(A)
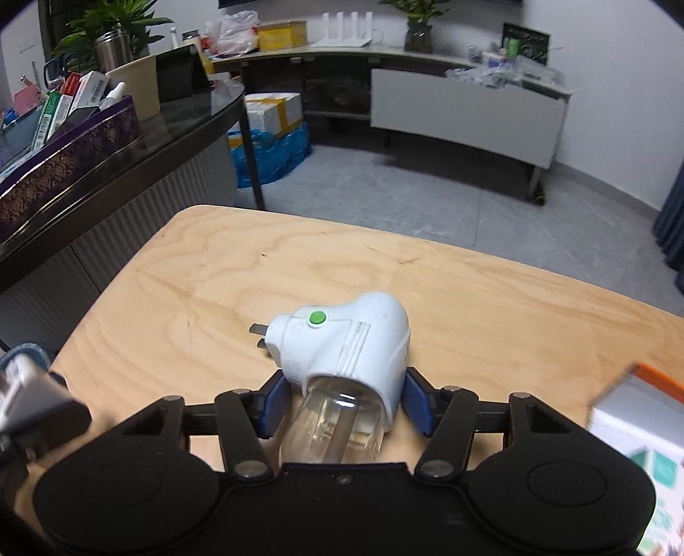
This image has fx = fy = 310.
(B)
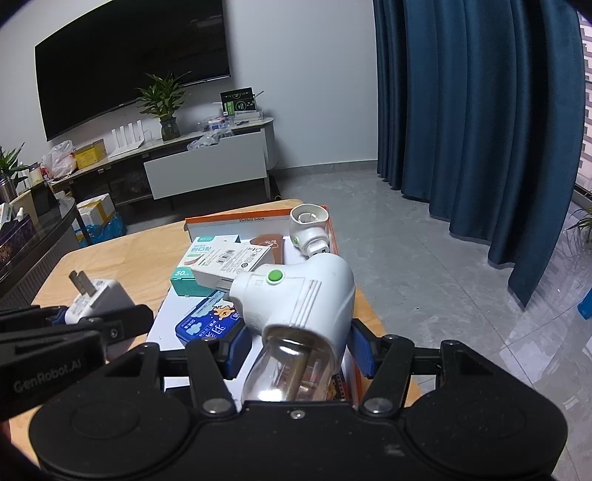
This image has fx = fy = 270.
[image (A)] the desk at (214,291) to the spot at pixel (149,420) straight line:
14.8 cm
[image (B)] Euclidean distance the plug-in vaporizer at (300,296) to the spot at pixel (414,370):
5.9 cm
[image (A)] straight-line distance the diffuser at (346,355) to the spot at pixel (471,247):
80.2 cm
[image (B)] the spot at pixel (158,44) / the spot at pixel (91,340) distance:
173.0 cm
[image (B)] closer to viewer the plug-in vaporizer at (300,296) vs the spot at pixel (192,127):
the plug-in vaporizer at (300,296)
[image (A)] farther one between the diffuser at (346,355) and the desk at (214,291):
the desk
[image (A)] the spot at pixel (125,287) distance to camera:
21.7 cm
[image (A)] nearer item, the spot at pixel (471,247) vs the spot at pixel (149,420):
the spot at pixel (149,420)
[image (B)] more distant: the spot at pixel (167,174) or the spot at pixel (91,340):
the spot at pixel (167,174)
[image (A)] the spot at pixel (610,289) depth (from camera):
71.0 cm
